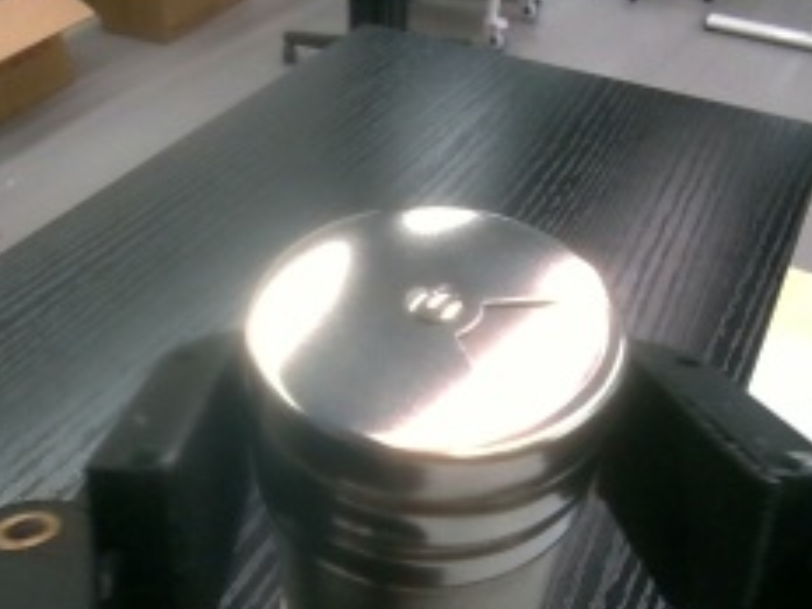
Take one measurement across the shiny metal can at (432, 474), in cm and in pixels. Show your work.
Real span ≈ 3.6 cm
Edges: (257, 474), (589, 474)
Span in pixels = 589 − 257 = 332 px
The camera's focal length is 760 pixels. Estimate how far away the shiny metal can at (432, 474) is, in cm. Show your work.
Depth = focal length × real span ÷ span in pixels = 760 × 3.6 ÷ 332 = 8.2 cm
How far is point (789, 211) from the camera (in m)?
0.241
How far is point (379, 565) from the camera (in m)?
0.079
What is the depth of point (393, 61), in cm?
31.8
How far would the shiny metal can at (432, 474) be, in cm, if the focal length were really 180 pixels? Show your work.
Depth = focal length × real span ÷ span in pixels = 180 × 3.6 ÷ 332 = 2.0 cm
